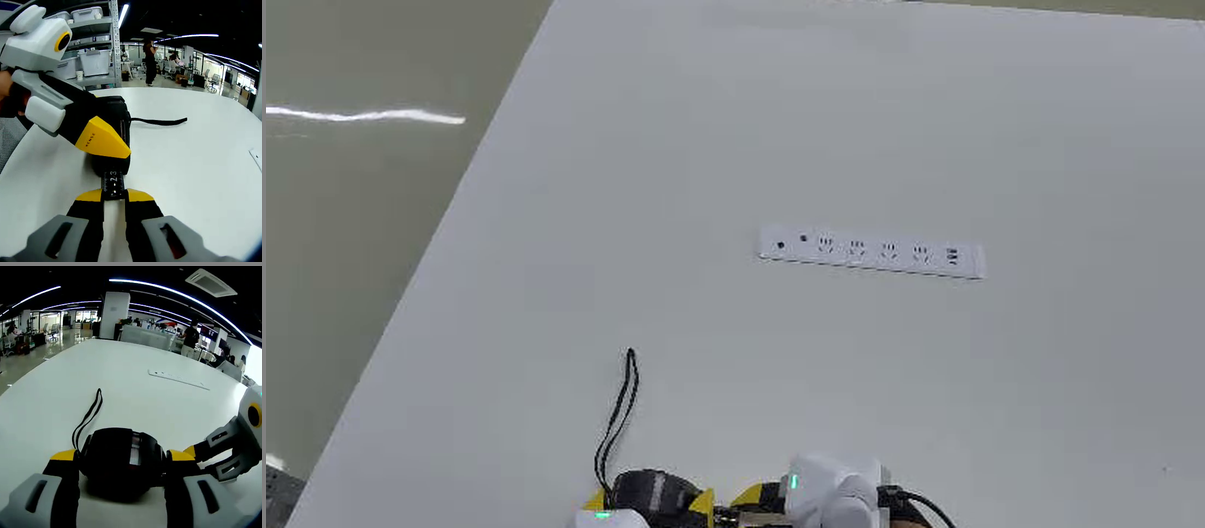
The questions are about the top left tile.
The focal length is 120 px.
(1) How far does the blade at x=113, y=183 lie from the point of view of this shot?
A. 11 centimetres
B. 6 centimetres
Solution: A
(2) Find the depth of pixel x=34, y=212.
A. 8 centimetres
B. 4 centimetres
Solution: A
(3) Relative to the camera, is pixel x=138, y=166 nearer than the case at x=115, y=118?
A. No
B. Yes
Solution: A
